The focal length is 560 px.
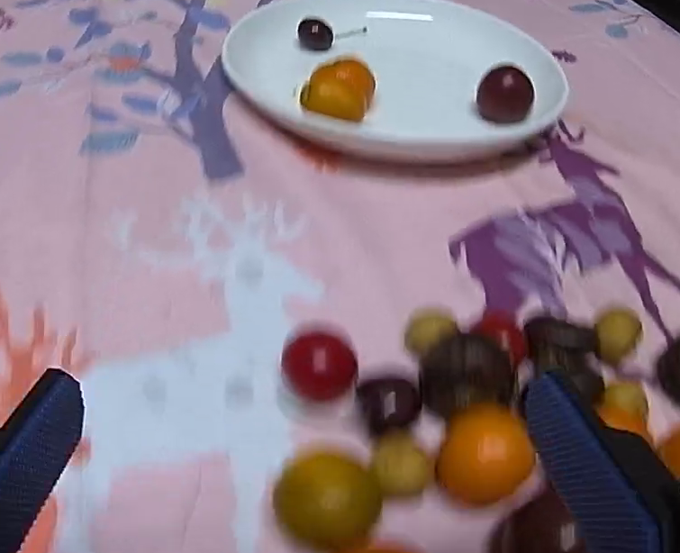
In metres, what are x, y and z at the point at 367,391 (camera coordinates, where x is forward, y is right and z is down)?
(0.209, 0.011, 0.044)

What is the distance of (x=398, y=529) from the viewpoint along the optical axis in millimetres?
191

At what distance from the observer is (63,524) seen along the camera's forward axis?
176 mm

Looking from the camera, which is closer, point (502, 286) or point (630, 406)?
point (630, 406)

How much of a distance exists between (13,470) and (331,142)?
26.5 centimetres

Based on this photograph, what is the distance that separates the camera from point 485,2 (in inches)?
21.17

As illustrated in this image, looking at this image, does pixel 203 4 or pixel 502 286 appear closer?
pixel 502 286

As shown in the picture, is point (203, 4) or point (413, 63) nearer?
point (413, 63)

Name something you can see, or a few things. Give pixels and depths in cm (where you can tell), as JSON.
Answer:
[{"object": "red plum", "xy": [505, 94], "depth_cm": 34.1}, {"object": "dark cherry", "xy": [315, 33], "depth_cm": 40.9}, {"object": "white plate", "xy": [454, 133]}, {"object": "pink deer-print tablecloth", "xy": [167, 260], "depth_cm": 26.9}]

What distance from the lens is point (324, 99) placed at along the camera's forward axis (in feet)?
1.013

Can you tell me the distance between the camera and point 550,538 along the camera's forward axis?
0.160 meters

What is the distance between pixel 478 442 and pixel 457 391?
0.027 meters

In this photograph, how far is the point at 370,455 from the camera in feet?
0.646

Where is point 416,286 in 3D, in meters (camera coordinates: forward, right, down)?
(0.270, 0.037, 0.005)

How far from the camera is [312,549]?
17.1cm

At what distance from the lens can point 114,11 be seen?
45.8 centimetres

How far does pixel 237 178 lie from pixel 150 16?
25.9cm

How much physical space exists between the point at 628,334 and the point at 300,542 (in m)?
0.172
